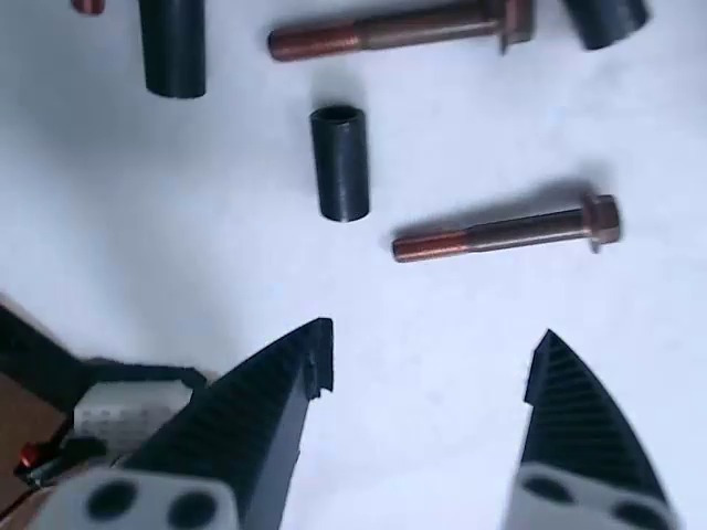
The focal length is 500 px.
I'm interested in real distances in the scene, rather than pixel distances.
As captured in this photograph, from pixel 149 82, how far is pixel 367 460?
201 millimetres

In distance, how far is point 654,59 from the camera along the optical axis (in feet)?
0.462

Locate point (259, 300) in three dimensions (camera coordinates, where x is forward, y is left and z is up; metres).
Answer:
(0.206, 0.043, -0.015)

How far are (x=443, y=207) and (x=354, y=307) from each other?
0.057 m

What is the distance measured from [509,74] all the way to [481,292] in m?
0.079

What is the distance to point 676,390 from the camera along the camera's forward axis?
20.5cm

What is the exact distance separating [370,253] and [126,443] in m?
0.140

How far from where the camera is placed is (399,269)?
0.621 feet

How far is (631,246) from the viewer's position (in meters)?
0.172

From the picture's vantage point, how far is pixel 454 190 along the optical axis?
0.169 metres

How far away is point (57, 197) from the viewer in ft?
0.622

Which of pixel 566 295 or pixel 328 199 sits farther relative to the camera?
pixel 566 295

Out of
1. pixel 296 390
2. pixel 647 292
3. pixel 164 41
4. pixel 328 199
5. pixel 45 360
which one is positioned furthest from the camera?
pixel 45 360

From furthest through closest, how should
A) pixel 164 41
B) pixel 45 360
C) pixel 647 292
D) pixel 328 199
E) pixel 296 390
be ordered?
pixel 45 360
pixel 647 292
pixel 328 199
pixel 164 41
pixel 296 390

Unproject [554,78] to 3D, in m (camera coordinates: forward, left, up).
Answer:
(0.147, -0.056, 0.055)

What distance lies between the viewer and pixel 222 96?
0.161m

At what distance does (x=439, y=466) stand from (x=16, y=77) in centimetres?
24.2

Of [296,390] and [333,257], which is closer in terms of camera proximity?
[296,390]

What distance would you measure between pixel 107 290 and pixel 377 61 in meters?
0.148

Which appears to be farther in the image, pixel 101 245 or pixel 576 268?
pixel 101 245

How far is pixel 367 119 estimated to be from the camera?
159 millimetres

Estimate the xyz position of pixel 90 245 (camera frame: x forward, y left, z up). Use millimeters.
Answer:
(201, 110, 8)

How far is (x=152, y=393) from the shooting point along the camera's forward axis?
22.3cm
